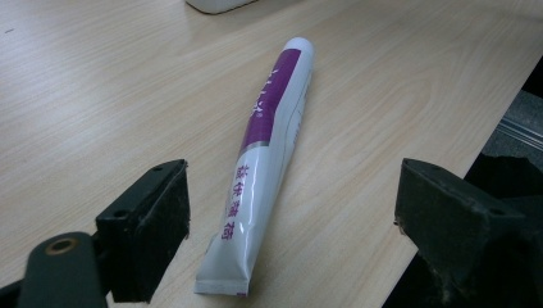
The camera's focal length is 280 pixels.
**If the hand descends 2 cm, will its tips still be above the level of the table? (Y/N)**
Y

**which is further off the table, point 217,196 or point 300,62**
point 300,62

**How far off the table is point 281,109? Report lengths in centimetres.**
2.5 cm

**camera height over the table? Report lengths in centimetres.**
14.4 cm

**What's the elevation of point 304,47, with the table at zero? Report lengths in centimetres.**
3.0 cm

